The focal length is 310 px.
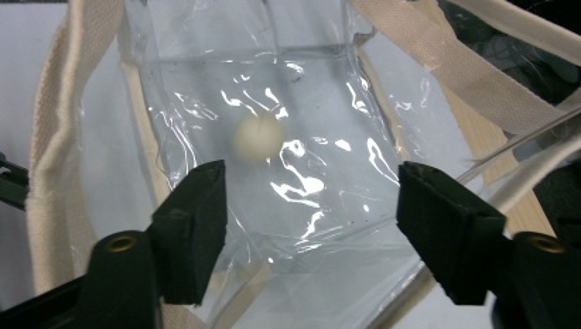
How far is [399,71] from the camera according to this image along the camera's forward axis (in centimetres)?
36.6

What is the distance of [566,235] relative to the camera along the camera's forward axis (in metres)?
1.23

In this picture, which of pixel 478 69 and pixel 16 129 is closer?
pixel 478 69

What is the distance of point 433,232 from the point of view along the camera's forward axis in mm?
81

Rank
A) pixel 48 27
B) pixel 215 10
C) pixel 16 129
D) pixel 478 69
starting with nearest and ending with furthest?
pixel 478 69
pixel 16 129
pixel 48 27
pixel 215 10

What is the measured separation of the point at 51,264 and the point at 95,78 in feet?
0.80

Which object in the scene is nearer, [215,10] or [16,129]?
[16,129]

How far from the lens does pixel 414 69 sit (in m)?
0.37

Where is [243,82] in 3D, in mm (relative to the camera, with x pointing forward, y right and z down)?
(302, -46, -81)

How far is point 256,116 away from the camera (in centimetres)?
29.5

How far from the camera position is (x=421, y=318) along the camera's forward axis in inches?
11.15

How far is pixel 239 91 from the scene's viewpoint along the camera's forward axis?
0.30m

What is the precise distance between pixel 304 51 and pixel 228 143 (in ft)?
0.45

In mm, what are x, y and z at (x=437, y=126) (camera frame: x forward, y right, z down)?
(359, 171, -44)

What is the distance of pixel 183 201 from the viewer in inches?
2.97

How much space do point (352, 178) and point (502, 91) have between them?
153 millimetres

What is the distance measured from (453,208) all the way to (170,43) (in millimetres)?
294

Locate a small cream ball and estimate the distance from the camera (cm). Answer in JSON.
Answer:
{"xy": [259, 137], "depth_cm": 29.0}
